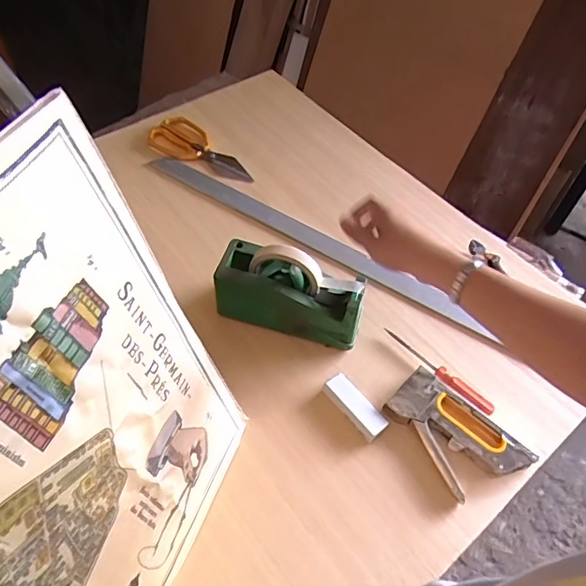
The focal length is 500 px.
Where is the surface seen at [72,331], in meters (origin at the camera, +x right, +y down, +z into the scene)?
(-0.154, 0.027, 0.346)

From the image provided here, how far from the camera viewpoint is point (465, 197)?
1561mm

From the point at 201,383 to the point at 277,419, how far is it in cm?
15.8

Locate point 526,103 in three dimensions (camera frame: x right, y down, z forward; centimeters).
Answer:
(65.4, -53.2, 139.2)

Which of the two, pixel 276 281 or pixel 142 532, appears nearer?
pixel 142 532

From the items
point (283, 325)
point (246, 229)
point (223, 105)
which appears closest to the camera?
point (283, 325)

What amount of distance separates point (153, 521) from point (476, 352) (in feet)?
1.584

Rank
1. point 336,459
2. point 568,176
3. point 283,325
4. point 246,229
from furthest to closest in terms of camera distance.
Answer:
point 568,176 → point 246,229 → point 283,325 → point 336,459

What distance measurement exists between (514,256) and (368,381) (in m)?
0.354

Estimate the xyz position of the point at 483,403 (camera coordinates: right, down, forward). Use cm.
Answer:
(24.7, 14.4, 64.4)

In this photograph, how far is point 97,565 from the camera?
0.413m

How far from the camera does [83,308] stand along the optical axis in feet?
1.150

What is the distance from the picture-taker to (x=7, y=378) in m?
0.304

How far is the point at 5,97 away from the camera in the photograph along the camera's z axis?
139.0cm

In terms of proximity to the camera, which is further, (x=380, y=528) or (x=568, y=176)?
(x=568, y=176)

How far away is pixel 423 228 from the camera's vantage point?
34.77 inches

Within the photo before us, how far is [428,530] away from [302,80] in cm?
175.5

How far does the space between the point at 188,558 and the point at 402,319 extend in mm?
420

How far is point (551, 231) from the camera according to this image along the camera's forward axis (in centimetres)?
194.8

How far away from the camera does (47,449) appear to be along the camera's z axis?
0.344 metres

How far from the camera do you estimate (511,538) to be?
129.2 centimetres

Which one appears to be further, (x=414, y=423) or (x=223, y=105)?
(x=223, y=105)

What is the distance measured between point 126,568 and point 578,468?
4.693ft
